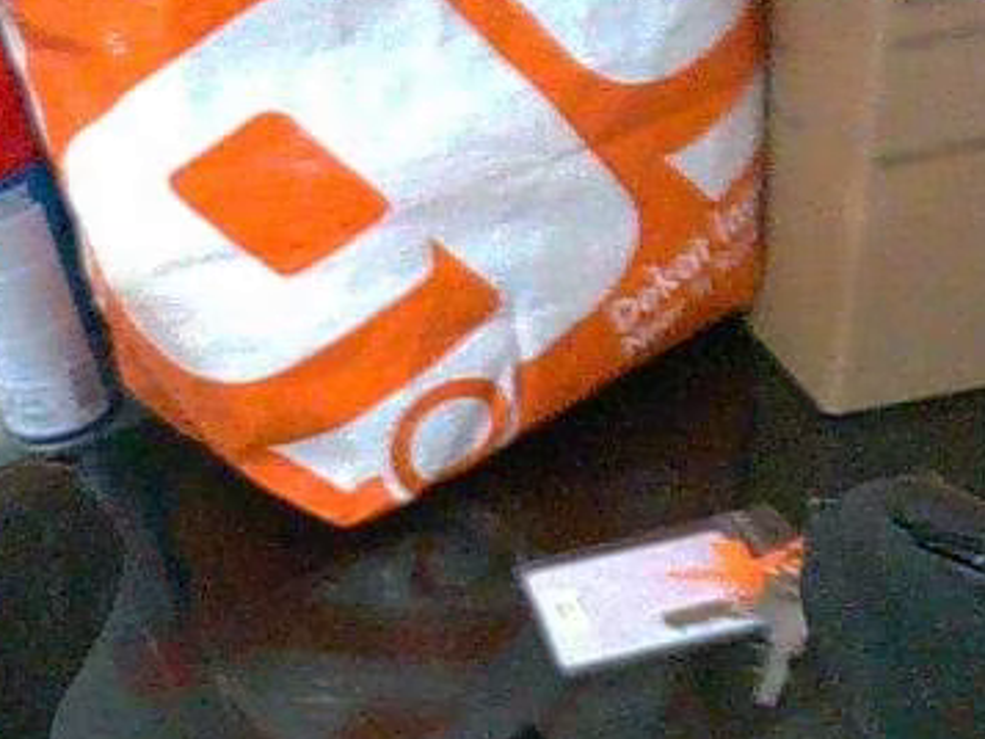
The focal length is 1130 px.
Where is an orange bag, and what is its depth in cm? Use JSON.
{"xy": [390, 59], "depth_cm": 37.3}
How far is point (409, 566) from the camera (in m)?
0.441
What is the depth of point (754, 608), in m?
0.390
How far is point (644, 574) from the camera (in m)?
0.412
